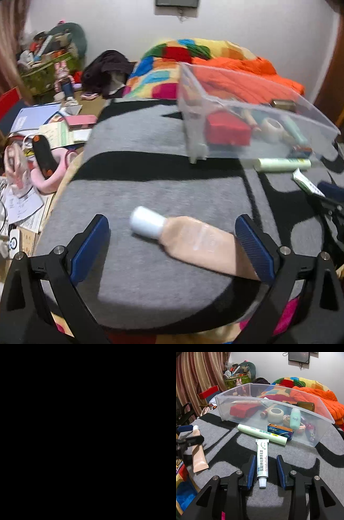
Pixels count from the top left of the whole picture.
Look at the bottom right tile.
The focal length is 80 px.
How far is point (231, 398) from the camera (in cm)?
14.0
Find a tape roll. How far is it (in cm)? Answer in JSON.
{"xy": [275, 414], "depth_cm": 13.2}
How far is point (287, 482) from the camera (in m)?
0.064
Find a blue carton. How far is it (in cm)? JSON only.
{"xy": [280, 430], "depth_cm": 14.4}
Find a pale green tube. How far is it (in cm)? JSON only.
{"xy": [261, 435], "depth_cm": 15.0}
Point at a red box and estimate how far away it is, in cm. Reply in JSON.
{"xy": [241, 410], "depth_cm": 15.6}
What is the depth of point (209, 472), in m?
0.102
